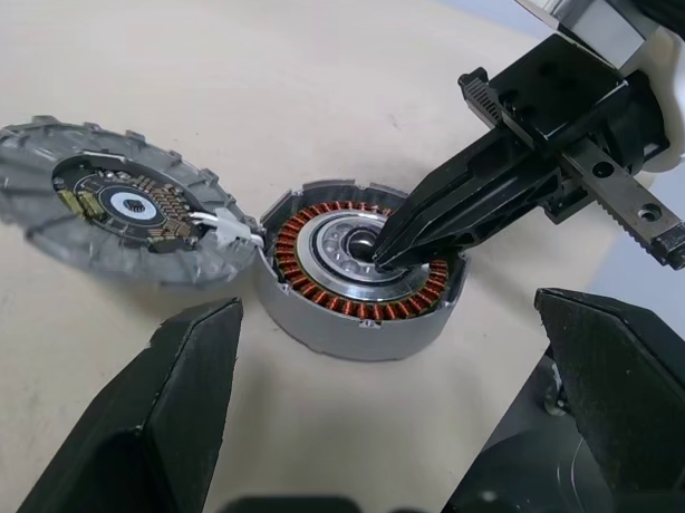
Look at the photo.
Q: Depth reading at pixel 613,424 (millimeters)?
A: Approx. 75mm.
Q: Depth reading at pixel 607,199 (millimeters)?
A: Approx. 132mm.
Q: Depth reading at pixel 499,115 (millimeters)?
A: Approx. 157mm.
